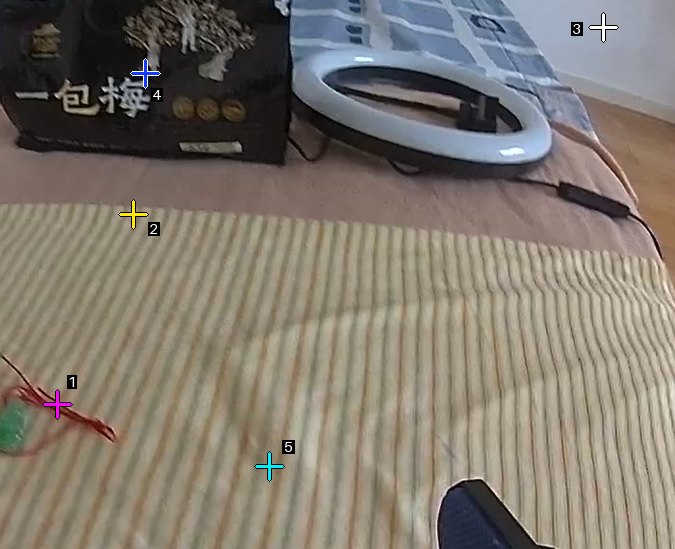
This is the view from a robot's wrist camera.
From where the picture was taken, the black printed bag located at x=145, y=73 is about 41.5 cm away.
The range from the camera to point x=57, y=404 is 26.2 cm.
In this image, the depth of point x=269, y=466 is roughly 25.6 cm.
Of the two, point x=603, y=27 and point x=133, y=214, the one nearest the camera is point x=133, y=214.
